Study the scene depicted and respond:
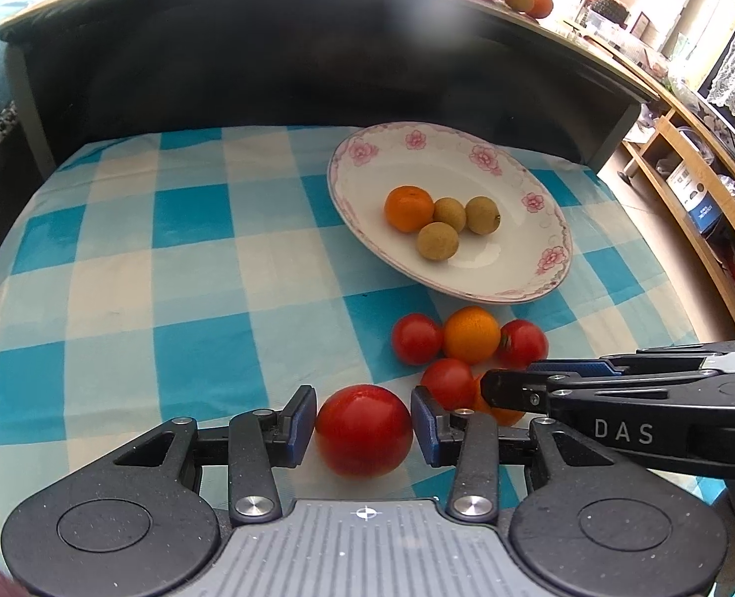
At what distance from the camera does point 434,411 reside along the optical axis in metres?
0.12

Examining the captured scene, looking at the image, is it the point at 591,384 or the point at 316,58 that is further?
the point at 316,58

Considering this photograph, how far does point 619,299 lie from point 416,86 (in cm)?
25.4

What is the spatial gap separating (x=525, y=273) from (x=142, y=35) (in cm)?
33.3

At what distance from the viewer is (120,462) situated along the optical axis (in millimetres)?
68

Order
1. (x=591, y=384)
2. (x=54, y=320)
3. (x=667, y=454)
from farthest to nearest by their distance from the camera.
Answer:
(x=54, y=320) → (x=591, y=384) → (x=667, y=454)

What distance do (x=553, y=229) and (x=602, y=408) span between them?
0.635 feet

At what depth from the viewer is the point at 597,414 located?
0.10 meters

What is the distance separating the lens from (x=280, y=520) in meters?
0.06

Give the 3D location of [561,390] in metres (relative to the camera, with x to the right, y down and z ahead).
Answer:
(0.072, 0.033, 0.121)

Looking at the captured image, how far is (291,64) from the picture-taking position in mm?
246

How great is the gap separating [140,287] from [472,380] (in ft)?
0.63

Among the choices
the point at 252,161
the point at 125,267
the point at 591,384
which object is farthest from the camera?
the point at 252,161

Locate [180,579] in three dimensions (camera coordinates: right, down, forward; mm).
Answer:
(-28, 42, 38)

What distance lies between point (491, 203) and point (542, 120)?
178 mm

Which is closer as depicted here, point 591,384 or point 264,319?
point 591,384

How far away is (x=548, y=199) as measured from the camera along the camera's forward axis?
26.7 centimetres

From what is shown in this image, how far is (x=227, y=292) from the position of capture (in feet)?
0.66

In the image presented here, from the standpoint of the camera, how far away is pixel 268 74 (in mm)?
249

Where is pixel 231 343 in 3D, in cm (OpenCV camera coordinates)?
(-7.2, 2.3, 18.5)

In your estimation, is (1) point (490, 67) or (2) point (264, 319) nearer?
(2) point (264, 319)

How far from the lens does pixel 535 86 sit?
289mm

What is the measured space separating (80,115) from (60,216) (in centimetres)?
10.6
